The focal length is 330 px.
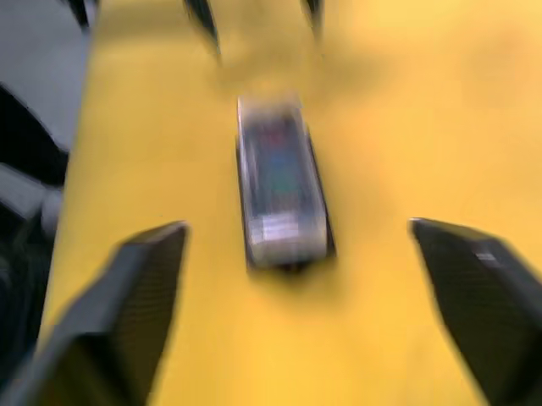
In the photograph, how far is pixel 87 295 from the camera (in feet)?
0.203

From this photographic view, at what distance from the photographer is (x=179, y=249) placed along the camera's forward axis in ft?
0.310

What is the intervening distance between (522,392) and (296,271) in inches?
4.64

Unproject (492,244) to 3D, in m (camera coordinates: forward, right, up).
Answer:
(0.073, 0.049, -0.010)

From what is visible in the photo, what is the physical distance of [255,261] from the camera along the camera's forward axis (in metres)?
0.162

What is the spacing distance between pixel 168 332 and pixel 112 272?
1.03 inches

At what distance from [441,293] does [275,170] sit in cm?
10.9

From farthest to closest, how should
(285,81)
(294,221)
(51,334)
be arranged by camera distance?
1. (285,81)
2. (294,221)
3. (51,334)

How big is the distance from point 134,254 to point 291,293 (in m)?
0.111

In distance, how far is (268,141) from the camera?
0.189 metres

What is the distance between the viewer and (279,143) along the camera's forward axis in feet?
0.617

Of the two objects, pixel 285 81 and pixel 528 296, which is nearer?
pixel 528 296

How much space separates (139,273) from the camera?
6.7 centimetres

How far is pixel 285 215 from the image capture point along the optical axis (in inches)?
6.40

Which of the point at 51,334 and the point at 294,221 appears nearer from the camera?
the point at 51,334

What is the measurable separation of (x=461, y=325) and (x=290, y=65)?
0.742 feet

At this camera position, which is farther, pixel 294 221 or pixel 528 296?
pixel 294 221

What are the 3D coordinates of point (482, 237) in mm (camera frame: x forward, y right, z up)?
(76, 49, -9)

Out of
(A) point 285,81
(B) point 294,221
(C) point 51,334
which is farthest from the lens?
(A) point 285,81

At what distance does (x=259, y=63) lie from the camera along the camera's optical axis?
260 millimetres

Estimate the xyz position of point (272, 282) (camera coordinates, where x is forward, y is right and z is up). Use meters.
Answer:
(0.172, 0.001, -0.042)

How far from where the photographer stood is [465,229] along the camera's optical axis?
0.083m
